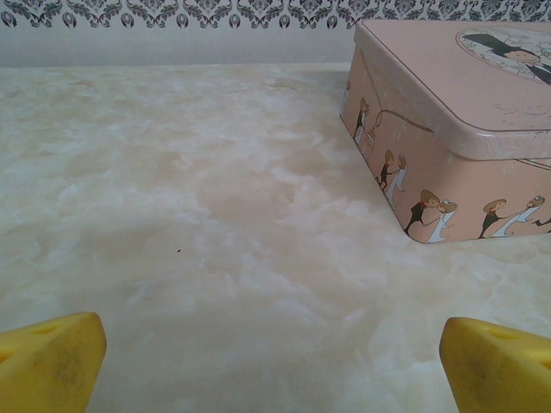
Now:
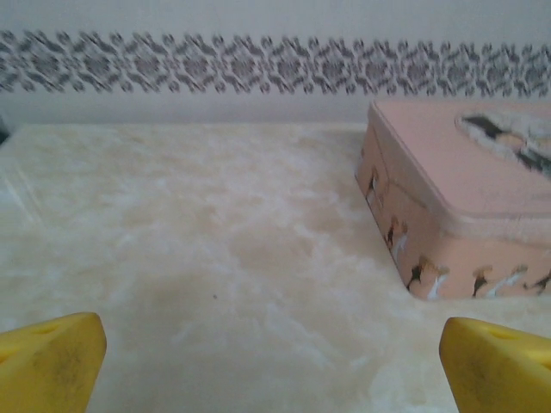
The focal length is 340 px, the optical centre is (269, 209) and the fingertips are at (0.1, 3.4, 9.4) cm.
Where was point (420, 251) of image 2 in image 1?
[422, 186]
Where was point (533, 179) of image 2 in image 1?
out of view
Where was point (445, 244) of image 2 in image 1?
[454, 173]
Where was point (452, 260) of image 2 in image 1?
[461, 192]
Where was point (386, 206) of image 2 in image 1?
[378, 141]
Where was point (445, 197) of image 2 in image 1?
[455, 113]
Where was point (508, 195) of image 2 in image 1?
[529, 110]
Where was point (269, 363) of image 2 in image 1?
[246, 323]
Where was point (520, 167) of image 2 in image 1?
[537, 81]
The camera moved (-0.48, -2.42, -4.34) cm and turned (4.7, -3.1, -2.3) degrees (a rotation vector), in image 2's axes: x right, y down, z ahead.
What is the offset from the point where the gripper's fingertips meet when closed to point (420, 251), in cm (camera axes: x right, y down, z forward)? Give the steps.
Same point in image 1: (422, 186)
Lens distortion: small
Without the rotation = (422, 186) rotated by (-4.7, 3.1, 2.3) degrees = (445, 220)
Disparity in y = 220 − 251 = -31 px
Pixels from centre = 220 − 209 = 11 px
Depth = (focal length × move down − pixels from centre × move ahead) / disparity = (340 × (-2.42) − 11 × (-4.34)) / (-31) = (-822.8 − (-47.74)) / (-31) = -775.06 / (-31) = 25.0 cm
Right of the camera = (x − centre x) × depth / focal length = (420 − 269) × 25.0 / 340 = 11.1 cm
Down from the camera = (y − centre y) × depth / focal length = (251 − 209) × 25.0 / 340 = 3.1 cm
From the fingertips = (right, down, depth) − fingertips = (11.1, 3.1, 25.0) − (0.1, 3.4, 9.4) = (11.0, -0.3, 15.6) cm
Would closing now pinch that exact spot? no
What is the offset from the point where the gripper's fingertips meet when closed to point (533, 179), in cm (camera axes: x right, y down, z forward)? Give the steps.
Same point in image 1: out of view, so can't triangulate
Estimated depth ≈ 23.6 cm
Right of the camera ≈ 18.6 cm
Down from the camera ≈ -2.1 cm
From the fingertips = (right, down, depth) − fingertips = (18.6, -2.1, 23.6) − (0.1, 3.4, 9.4) = (18.5, -5.5, 14.2) cm
Would closing now pinch that exact spot? no
